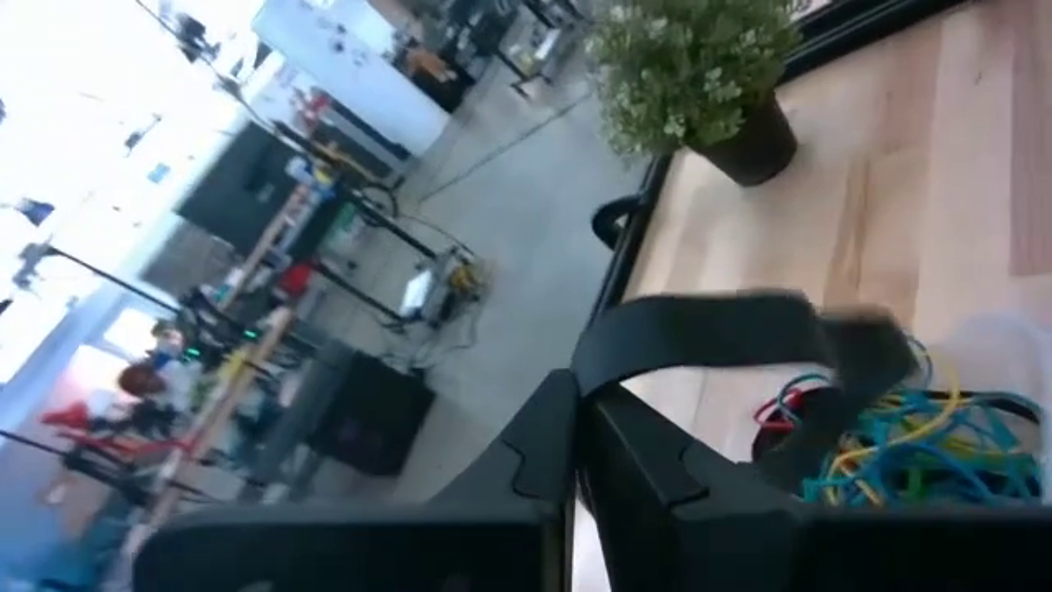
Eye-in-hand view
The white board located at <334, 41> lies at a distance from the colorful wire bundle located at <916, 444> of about 213.8 inches.
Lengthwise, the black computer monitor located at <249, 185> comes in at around 23.9 inches.
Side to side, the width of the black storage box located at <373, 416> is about 17.5 inches.
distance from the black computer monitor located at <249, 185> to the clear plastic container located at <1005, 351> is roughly 125.9 inches
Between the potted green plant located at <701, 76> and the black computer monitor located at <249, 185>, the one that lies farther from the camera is the black computer monitor.
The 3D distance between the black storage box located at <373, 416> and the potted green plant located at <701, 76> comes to 95.9 inches.
